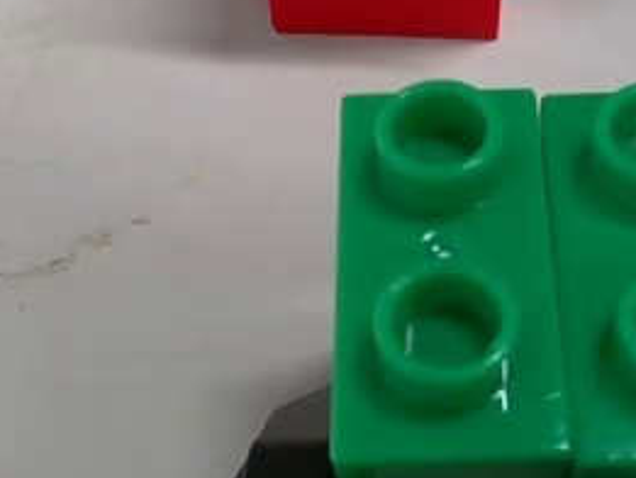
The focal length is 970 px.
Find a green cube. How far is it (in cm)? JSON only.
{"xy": [452, 398], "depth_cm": 6.7}
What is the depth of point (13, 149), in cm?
12.9
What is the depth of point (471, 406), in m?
0.068
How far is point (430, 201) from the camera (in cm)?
7.6
